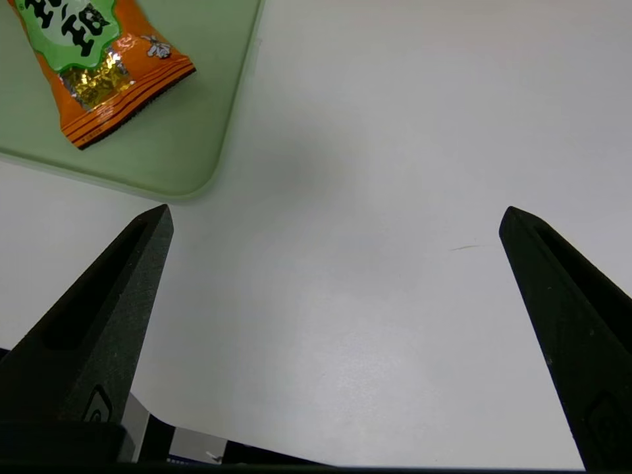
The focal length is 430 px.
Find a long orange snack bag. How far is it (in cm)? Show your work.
Position in the image: (108, 61)
Opposite edges: (44, 74), (154, 29)
Size in pixels = √((154 - 44)² + (74 - 29)²) = 119 px
Physical size ≈ 8.4 cm
Distance = focal length × physical size / size in pixels = 430 × 8.4 / 119 = 30.4 cm
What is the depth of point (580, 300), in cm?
8.1
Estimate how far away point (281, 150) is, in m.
0.335
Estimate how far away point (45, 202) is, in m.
0.330
